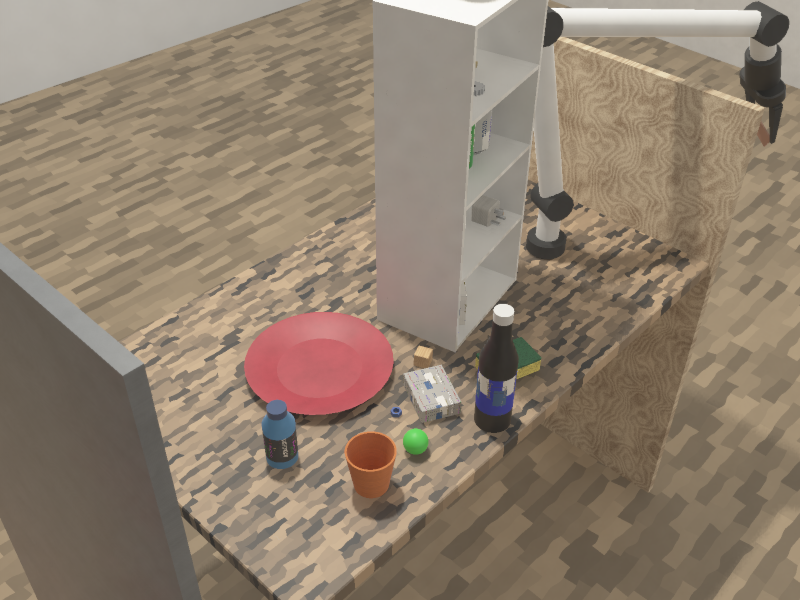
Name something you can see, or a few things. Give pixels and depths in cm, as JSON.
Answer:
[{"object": "plug", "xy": [486, 211], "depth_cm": 157.0}, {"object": "bottle", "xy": [497, 374], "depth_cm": 133.9}]

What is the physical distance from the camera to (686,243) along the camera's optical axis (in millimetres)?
1783

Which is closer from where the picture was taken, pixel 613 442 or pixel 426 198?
pixel 426 198

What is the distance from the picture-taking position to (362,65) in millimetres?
4073

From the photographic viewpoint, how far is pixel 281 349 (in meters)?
1.559

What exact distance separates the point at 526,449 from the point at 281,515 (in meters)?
1.143

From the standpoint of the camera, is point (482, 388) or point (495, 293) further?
point (495, 293)

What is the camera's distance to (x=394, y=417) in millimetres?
1445

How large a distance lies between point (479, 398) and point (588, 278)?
0.458 m

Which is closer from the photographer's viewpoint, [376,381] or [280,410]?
[280,410]

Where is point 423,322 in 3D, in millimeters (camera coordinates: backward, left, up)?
(-1567, -41, -40)

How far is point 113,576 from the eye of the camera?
3.659ft

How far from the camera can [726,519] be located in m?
2.155

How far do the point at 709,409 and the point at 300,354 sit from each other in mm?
1362

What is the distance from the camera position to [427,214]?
142.0 centimetres

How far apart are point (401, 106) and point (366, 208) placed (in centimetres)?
59.4

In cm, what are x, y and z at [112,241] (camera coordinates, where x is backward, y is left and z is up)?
(-301.4, 97.2, 19.8)

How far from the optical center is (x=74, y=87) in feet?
12.751
